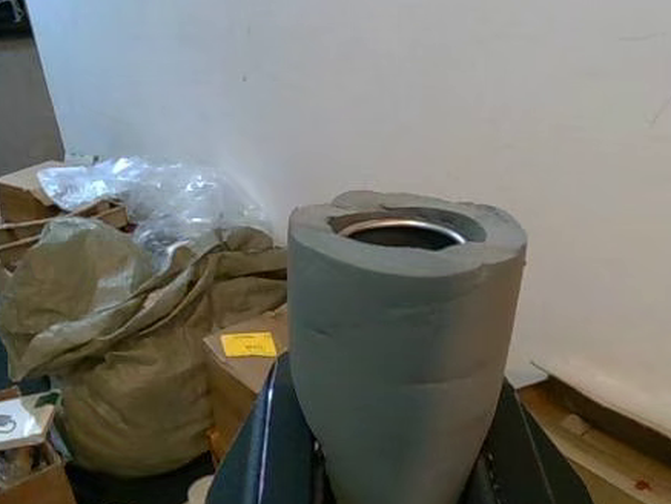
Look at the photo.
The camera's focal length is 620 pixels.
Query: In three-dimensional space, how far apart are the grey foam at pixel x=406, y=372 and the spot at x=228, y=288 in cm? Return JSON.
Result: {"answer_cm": 114.5}
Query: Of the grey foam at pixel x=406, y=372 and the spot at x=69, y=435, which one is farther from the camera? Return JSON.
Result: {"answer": "spot at x=69, y=435"}
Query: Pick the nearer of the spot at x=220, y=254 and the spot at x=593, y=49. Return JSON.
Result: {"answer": "spot at x=593, y=49"}
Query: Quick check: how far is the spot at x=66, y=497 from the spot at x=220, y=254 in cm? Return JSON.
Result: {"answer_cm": 50.5}
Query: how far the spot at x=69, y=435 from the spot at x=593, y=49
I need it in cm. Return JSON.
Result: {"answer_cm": 108.0}
